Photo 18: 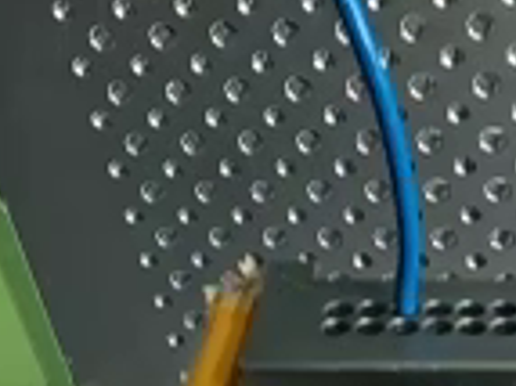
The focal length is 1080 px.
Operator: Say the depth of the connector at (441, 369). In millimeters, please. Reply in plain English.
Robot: The z-distance from the camera to the connector at (441, 369) is 110 mm.
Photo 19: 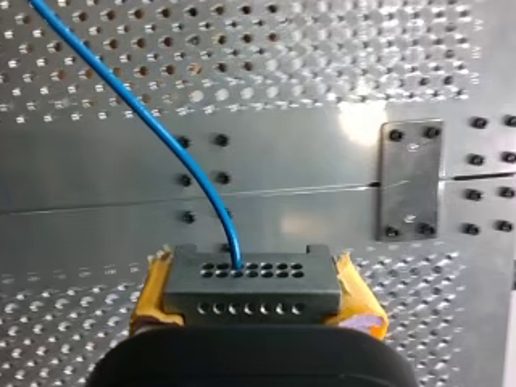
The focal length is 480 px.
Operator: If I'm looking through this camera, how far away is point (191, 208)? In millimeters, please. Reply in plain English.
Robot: From the viewpoint of this photo, point (191, 208) is 391 mm away.
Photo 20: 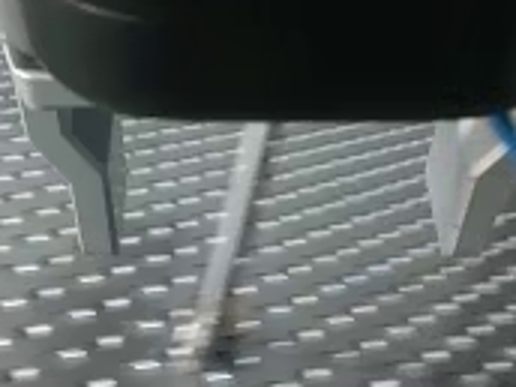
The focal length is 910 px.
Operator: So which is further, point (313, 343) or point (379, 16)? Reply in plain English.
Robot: Between point (313, 343) and point (379, 16), the greater distance from the camera belongs to point (313, 343).
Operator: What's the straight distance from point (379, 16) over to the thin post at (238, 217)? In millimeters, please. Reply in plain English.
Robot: distance from point (379, 16) to the thin post at (238, 217) is roughly 167 mm
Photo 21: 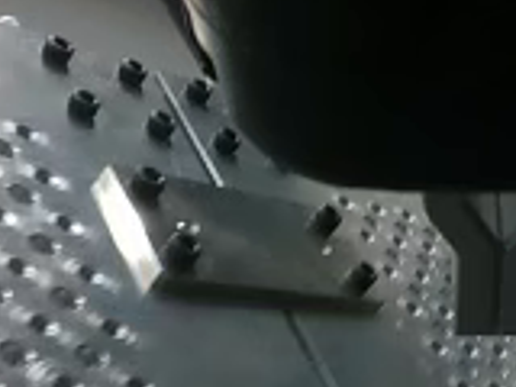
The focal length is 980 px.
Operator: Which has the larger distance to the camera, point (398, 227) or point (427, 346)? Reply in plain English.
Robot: Between point (398, 227) and point (427, 346), the more distant from the lens is point (398, 227).
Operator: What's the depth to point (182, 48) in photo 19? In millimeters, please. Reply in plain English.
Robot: Judging by eye, point (182, 48) in photo 19 is 365 mm from the camera.
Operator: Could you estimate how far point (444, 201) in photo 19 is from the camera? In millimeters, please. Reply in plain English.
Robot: The distance from the camera to point (444, 201) in photo 19 comes out to 418 mm.
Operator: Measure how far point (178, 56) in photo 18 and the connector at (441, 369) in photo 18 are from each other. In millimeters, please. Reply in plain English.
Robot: The distance separating point (178, 56) in photo 18 and the connector at (441, 369) in photo 18 is roughly 250 mm.
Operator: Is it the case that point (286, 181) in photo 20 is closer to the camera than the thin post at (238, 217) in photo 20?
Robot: no
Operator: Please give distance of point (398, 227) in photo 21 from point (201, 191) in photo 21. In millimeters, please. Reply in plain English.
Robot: A string stretched from point (398, 227) in photo 21 to point (201, 191) in photo 21 would measure 114 mm.
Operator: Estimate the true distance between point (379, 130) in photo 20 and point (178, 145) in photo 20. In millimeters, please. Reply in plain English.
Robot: The distance separating point (379, 130) in photo 20 and point (178, 145) in photo 20 is roughly 124 mm.
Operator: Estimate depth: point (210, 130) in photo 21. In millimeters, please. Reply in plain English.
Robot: Judging by eye, point (210, 130) in photo 21 is 392 mm from the camera.
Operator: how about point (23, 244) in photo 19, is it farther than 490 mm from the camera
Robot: no
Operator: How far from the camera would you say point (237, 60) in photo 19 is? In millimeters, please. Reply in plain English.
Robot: The estimated depth of point (237, 60) in photo 19 from the camera is 372 mm.
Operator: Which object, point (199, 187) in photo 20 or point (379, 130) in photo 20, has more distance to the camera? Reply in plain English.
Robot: In terms of distance to the camera, between point (199, 187) in photo 20 and point (379, 130) in photo 20 the larger belongs to point (379, 130) in photo 20.
